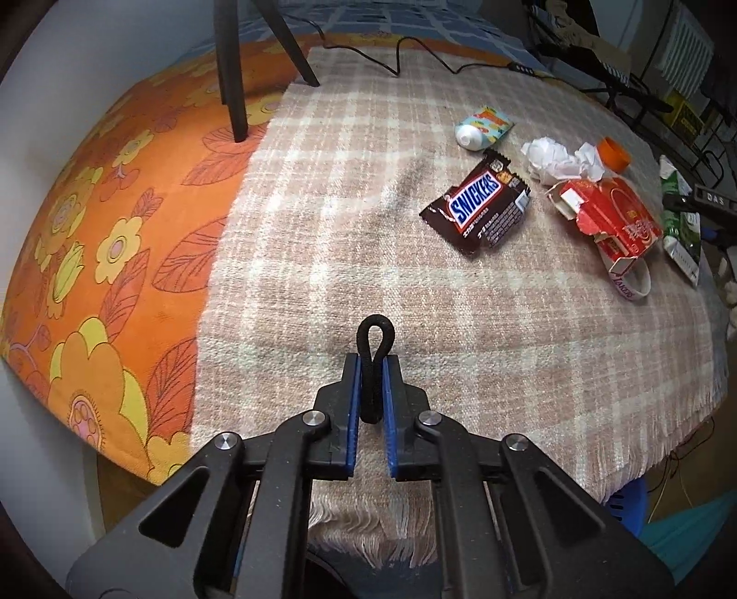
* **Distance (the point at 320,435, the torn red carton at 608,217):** 8 inches
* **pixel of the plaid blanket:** 323,258
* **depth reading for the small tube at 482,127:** 8 inches
